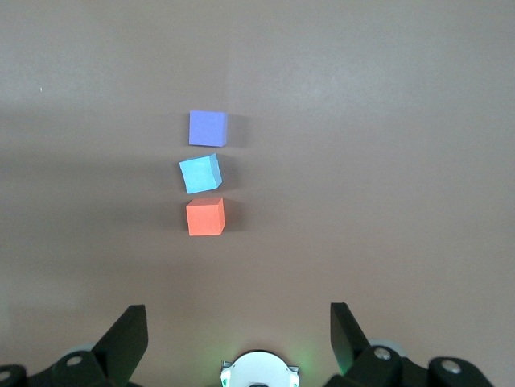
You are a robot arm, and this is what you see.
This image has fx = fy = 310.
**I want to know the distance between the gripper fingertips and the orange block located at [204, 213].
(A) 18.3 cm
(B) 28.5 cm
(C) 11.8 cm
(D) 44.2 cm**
(D) 44.2 cm

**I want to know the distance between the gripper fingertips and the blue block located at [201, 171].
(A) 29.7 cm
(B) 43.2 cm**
(B) 43.2 cm

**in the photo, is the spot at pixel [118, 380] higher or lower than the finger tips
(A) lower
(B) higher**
(A) lower

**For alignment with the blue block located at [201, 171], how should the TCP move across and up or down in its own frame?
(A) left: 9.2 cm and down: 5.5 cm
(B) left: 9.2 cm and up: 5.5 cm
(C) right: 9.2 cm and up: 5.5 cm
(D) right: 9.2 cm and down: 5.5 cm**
(B) left: 9.2 cm and up: 5.5 cm

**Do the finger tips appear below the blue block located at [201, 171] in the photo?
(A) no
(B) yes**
(B) yes

